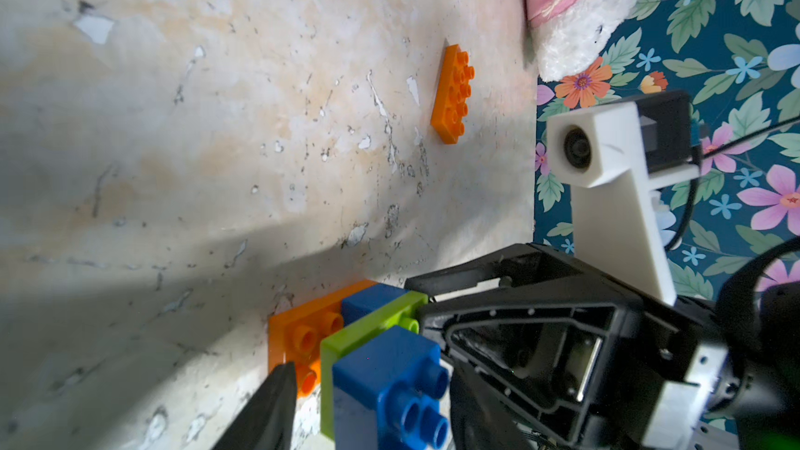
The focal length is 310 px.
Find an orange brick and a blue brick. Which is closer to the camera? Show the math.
Orange brick: pixel (449, 109), depth ≈ 22.9 cm
Blue brick: pixel (390, 379), depth ≈ 8.4 cm
Depths: 8.4 < 22.9
Closer to the camera: blue brick
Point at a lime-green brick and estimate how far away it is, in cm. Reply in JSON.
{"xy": [397, 313], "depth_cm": 12.2}
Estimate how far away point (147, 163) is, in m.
0.09
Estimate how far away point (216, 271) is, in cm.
10.5
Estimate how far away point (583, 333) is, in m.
0.12
